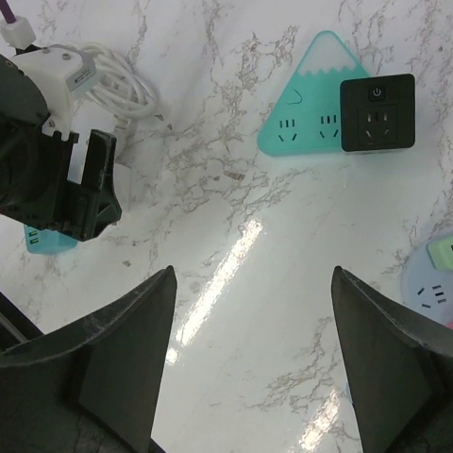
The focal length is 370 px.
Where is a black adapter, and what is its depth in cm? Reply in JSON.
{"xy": [377, 104], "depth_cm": 30.0}
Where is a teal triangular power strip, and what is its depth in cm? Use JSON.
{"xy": [302, 125], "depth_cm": 37.4}
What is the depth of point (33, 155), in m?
0.278
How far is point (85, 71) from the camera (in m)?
0.304
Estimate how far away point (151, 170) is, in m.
0.449
